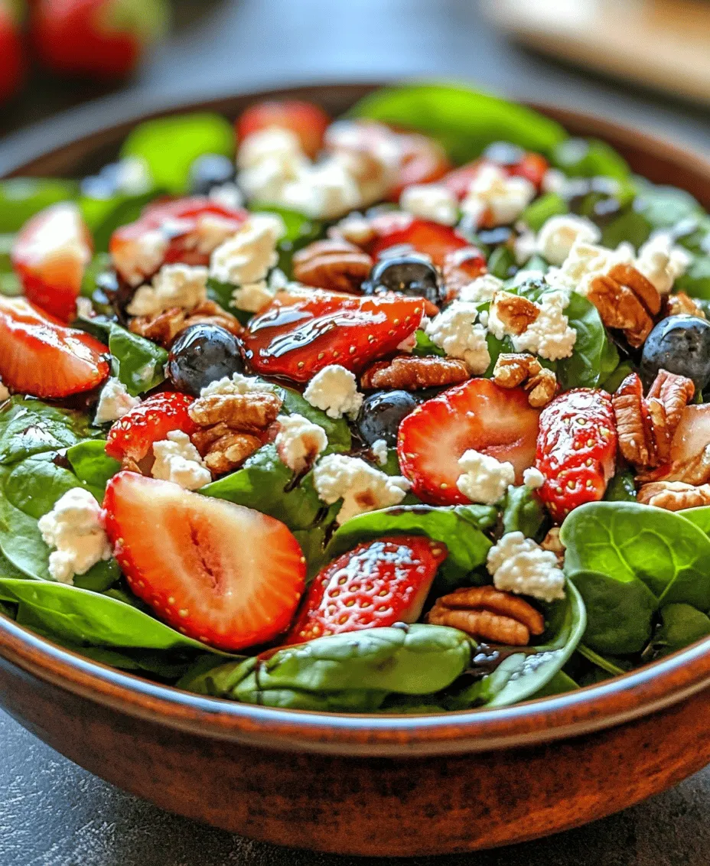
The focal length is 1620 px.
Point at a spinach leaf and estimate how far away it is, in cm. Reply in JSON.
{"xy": [344, 669], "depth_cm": 28.0}
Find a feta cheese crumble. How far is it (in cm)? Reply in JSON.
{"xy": [356, 486], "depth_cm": 30.7}
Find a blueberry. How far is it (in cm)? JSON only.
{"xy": [406, 278], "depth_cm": 34.6}
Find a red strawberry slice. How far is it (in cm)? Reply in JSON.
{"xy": [204, 560], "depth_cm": 30.0}
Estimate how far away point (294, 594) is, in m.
0.299
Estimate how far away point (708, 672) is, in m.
0.270
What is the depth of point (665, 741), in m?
0.273
